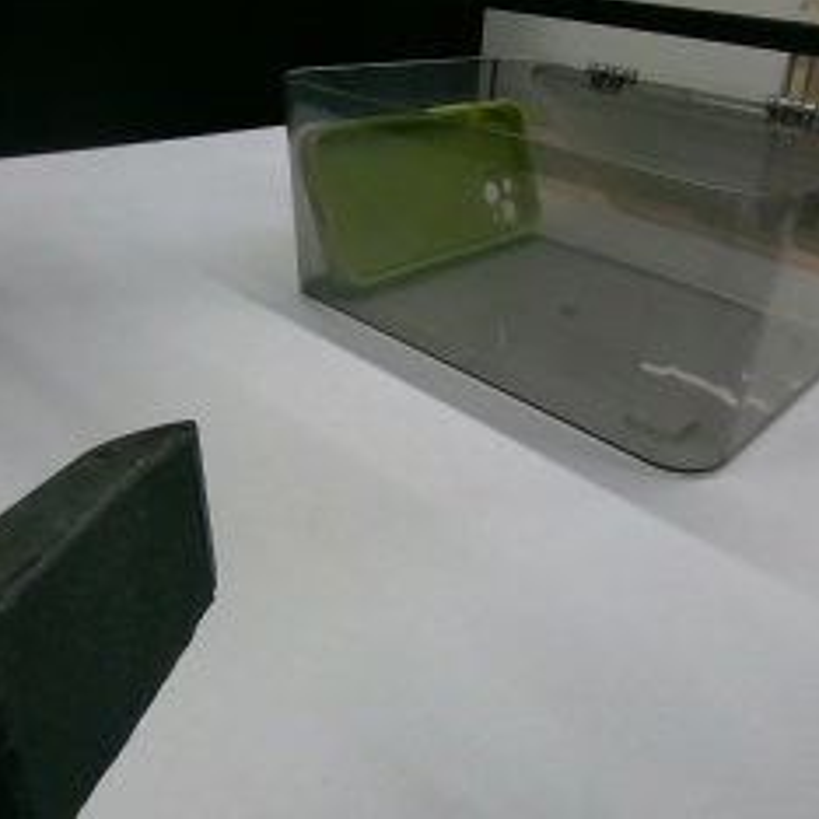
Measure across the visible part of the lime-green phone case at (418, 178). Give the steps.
Physical size ≈ 5.5 cm
Edges: (407, 115), (433, 263)
Size in the image = √((433 - 407)² + (263 - 115)²) = 150 px
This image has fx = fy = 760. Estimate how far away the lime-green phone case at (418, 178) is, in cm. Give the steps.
Distance = focal length × physical size / size in the image = 760 × 5.5 / 150 = 27.9 cm
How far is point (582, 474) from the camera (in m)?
0.256
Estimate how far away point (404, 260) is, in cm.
30.5
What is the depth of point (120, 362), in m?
0.297
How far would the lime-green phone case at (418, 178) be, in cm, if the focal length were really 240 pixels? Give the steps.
Distance = focal length × physical size / size in the image = 240 × 5.5 / 150 = 8.8 cm
